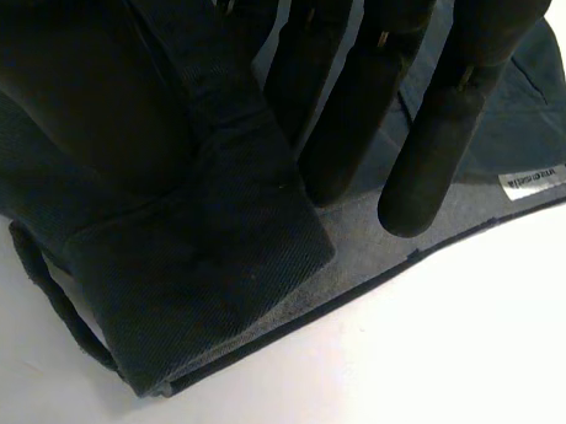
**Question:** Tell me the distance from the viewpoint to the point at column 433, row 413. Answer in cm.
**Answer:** 18.4 cm

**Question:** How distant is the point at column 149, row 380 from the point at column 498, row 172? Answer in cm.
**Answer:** 24.2 cm

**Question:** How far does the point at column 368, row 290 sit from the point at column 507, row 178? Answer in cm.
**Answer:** 14.5 cm

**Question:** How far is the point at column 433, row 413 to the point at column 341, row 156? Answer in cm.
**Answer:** 11.3 cm

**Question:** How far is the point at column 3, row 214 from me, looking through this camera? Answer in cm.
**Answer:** 12.5 cm

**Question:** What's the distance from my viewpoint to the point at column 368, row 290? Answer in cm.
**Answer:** 19.0 cm

